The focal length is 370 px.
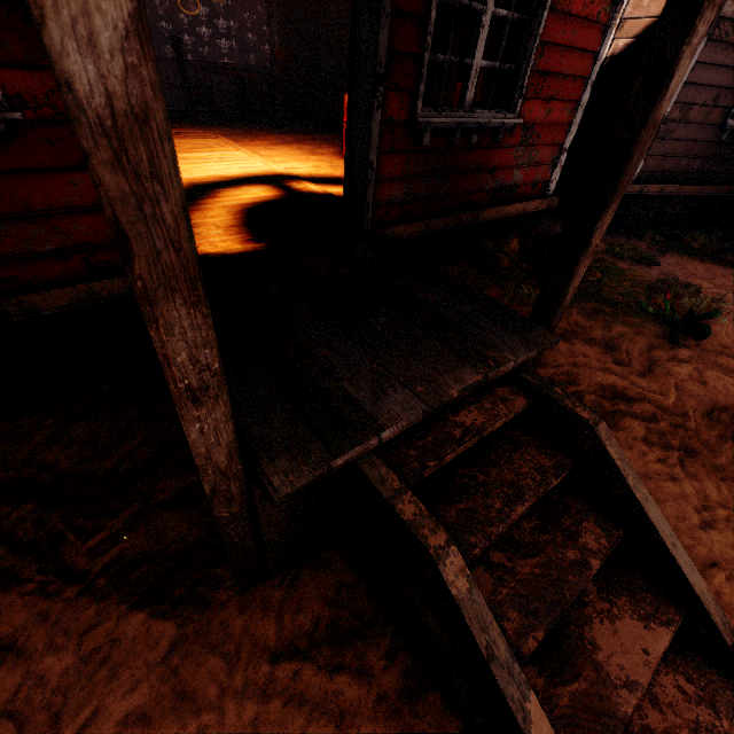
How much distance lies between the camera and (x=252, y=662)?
1682mm

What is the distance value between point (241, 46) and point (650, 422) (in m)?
10.8

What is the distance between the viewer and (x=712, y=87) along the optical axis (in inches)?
201

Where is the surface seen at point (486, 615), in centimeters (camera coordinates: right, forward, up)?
(42, 130, -88)

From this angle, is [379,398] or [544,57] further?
[544,57]

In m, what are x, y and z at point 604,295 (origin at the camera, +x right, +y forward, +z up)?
(2.83, 4.36, 0.85)

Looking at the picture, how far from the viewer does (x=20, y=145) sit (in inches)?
71.4

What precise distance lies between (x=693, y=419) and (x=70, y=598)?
429 cm

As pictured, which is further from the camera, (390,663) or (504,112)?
(504,112)

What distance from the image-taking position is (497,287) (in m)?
4.26

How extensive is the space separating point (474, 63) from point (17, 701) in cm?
494

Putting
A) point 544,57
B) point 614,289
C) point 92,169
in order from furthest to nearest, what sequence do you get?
1. point 614,289
2. point 544,57
3. point 92,169

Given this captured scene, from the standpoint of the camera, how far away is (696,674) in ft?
5.68

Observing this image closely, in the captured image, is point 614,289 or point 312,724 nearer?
point 312,724

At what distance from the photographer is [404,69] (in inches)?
109

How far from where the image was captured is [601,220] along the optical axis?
2.00 m

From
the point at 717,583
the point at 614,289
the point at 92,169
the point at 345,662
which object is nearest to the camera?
the point at 92,169

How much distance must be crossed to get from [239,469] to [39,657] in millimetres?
1409

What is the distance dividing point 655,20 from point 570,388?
5.76m

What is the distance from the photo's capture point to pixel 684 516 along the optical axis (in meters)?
2.38

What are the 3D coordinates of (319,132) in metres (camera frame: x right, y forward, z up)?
(-0.96, 7.43, 4.75)

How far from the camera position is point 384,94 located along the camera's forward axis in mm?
2807

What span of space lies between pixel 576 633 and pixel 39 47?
363cm
